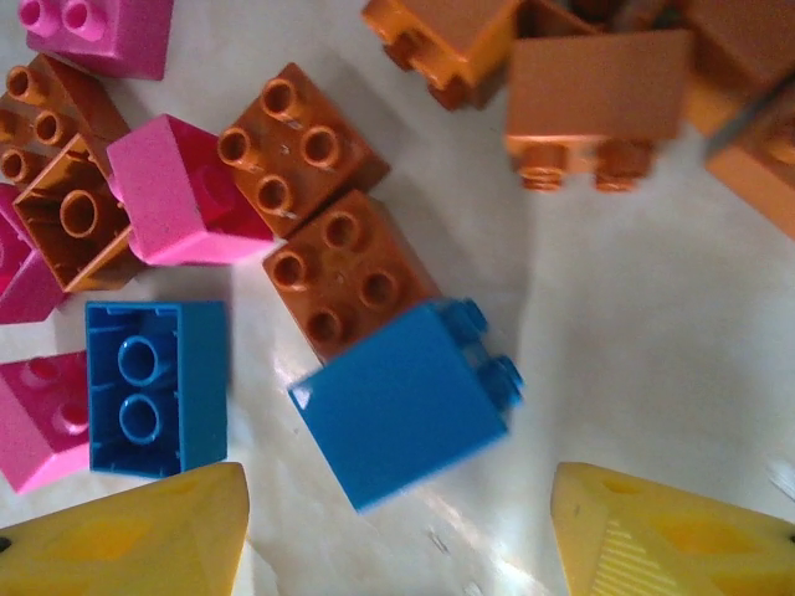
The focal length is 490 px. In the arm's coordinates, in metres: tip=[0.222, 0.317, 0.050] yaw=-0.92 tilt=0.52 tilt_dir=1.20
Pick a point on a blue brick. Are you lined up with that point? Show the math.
Blue brick: pixel (400, 420)
Where the gripper would land: (412, 472)
Offset right in the picture ≈ -0.002 m
Offset up in the picture ≈ 0.010 m
Picture right, in the arm's axes = (cos(yaw), sin(yaw)) = (cos(-0.92), sin(-0.92)) = (0.606, -0.796)
Picture up, in the arm's axes = (-sin(yaw), cos(yaw)) = (0.796, 0.606)
Move = offset right * picture right + offset up * picture up = -0.002 * (0.606, -0.796) + 0.010 * (0.796, 0.606) = (0.007, 0.008) m
Target = tip + move = (0.222, 0.317) + (0.007, 0.008) = (0.229, 0.325) m
Length of the move = sqrt(0.007^2 + 0.008^2) = 0.011 m
Lined up (within 0.02 m)? 0.011 < 0.02, so yes
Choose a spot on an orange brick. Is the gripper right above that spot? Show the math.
Orange brick: pixel (354, 279)
Where the gripper would land: (412, 472)
Offset right in the picture ≈ -0.016 m
Offset up in the picture ≈ 0.041 m
Picture right, in the arm's axes = (cos(yaw), sin(yaw)) = (cos(-0.92), sin(-0.92)) = (0.606, -0.796)
Picture up, in the arm's axes = (-sin(yaw), cos(yaw)) = (0.796, 0.606)
Move = offset right * picture right + offset up * picture up = -0.016 * (0.606, -0.796) + 0.041 * (0.796, 0.606) = (0.023, 0.038) m
Target = tip + move = (0.222, 0.317) + (0.023, 0.038) = (0.245, 0.355) m
Length of the move = sqrt(0.023^2 + 0.038^2) = 0.044 m
Lined up (within 0.02 m)? 0.044 >= 0.02, so no
